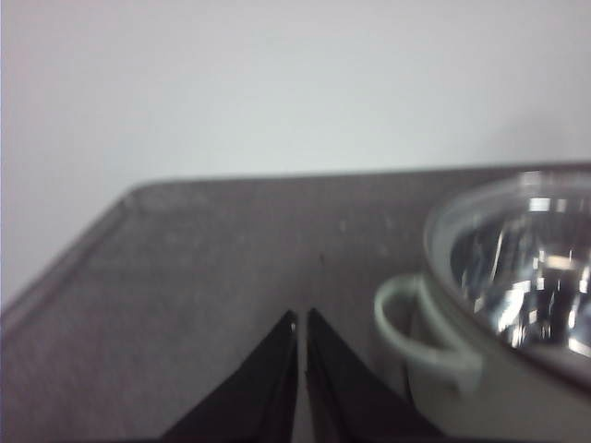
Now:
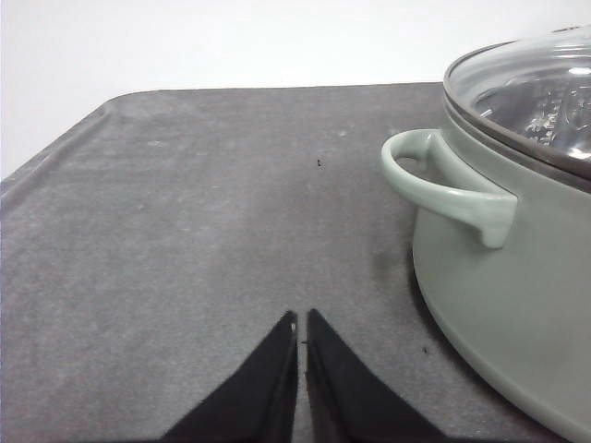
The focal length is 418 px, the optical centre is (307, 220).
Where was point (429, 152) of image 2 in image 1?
[415, 299]
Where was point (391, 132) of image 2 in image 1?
[388, 225]
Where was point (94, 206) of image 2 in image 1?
[119, 307]
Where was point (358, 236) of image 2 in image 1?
[359, 340]
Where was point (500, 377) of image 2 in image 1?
out of view
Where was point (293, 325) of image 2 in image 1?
on the gripper
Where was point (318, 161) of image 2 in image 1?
[320, 256]
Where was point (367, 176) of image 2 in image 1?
[366, 274]
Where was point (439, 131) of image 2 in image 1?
[422, 277]
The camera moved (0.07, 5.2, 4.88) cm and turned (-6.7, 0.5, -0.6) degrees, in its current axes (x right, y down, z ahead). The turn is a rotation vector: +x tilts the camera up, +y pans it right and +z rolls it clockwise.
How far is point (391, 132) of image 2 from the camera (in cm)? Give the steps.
Match in image 1: (388, 225)
Lens distortion: small
Without the rotation = (388, 225) rotated by (6.7, -0.5, 0.6) degrees = (385, 177)
Disparity in y = 177 − 132 = 45 px
Pixels from centre = 177 − 220 = -43 px
Depth = (focal length × move down − pixels from centre × move ahead) ÷ disparity = (418 × 5.2 − (-43) × 4.88) ÷ 45 = (2173.6 − (-209.84)) ÷ 45 = 2383.44 ÷ 45 = 53.0 cm
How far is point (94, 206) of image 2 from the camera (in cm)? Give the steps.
Match in image 1: (119, 307)
Lens distortion: small
Without the rotation = (119, 307) rotated by (6.7, -0.5, 0.6) degrees = (117, 255)
Disparity in y = 255 − 206 = 49 px
Pixels from centre = 255 − 220 = 35 px
Depth = (focal length × move down − pixels from centre × move ahead) ÷ disparity = (418 × 5.2 − 35 × 4.88) ÷ 49 = (2173.6 − 170.8) ÷ 49 = 2002.8 ÷ 49 = 40.9 cm
